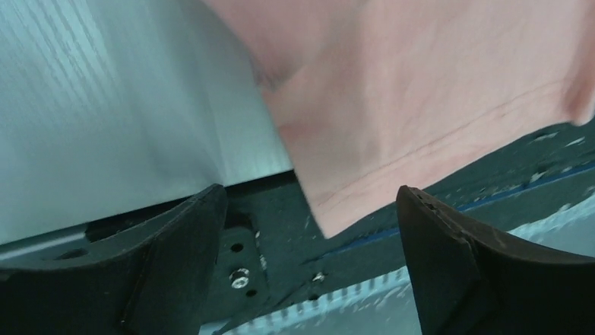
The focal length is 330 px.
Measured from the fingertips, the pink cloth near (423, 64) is 7.7 centimetres away.
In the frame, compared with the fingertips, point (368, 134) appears higher.
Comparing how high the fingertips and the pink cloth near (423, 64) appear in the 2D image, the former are lower.
